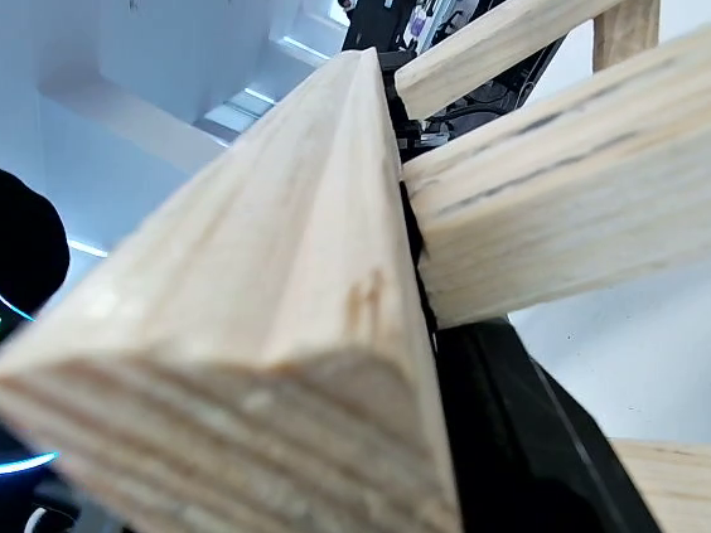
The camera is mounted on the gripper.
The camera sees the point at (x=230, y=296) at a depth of 6 centimeters.
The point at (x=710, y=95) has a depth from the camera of 6 centimeters.
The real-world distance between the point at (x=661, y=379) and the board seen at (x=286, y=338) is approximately 32 centimeters.
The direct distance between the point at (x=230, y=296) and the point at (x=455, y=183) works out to 4 centimeters.
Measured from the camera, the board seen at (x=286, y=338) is 5 centimeters away.
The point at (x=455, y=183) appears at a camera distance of 6 centimeters.
